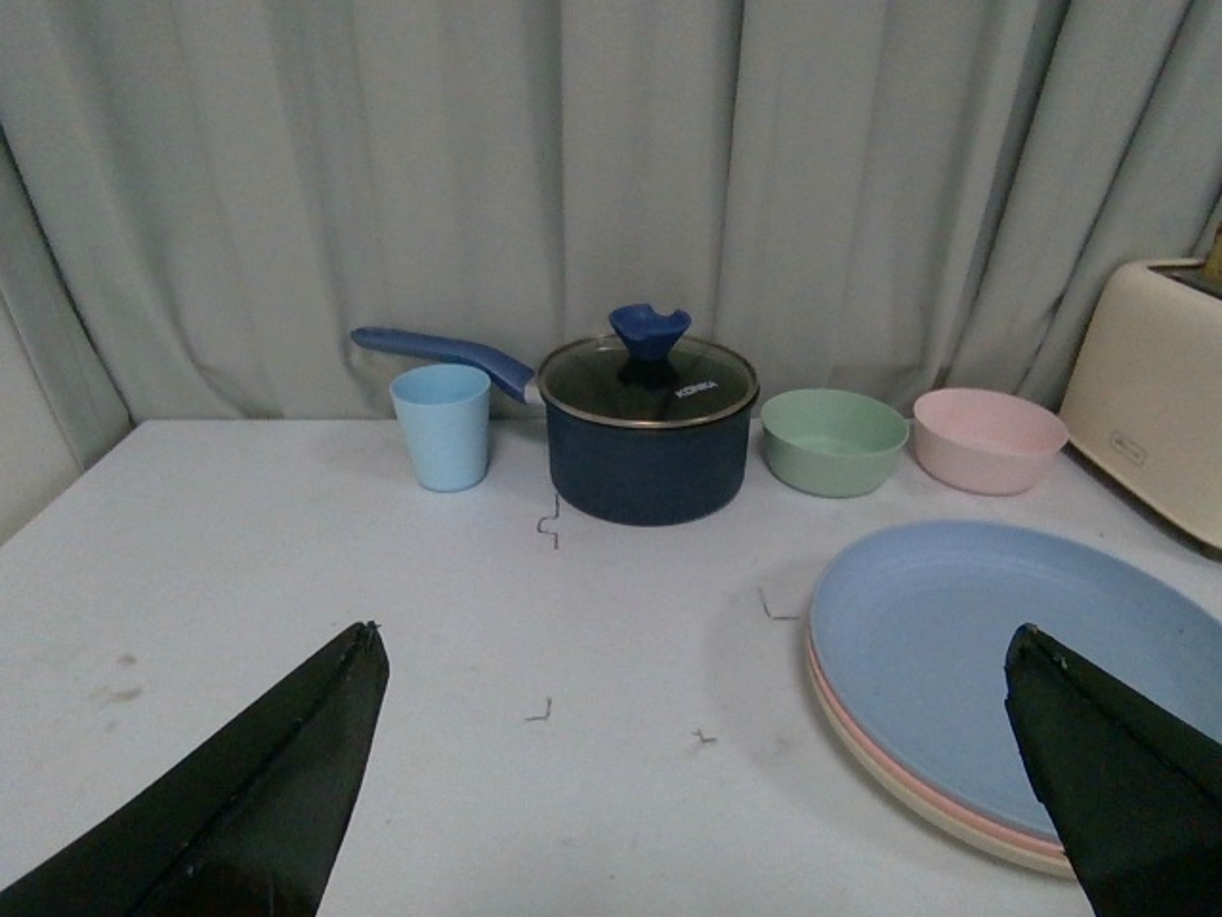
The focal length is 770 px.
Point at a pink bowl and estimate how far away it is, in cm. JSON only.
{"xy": [965, 457], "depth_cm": 60.1}
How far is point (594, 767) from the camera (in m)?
0.387
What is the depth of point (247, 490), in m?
0.609
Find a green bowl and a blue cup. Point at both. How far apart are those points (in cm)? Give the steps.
Green bowl: at (833, 425), depth ≈ 67.0 cm
Blue cup: at (422, 409), depth ≈ 55.3 cm
Offset across the image ≈ 33.2 cm
Depth offset = 67.0 - 55.3 = 11.7 cm
Straight-line distance = √(offset across the image² + depth offset²) = √(33.2² + 11.7²) = 35.2 cm
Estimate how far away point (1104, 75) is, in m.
0.538
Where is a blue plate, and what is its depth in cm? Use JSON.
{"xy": [923, 602], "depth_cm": 47.3}
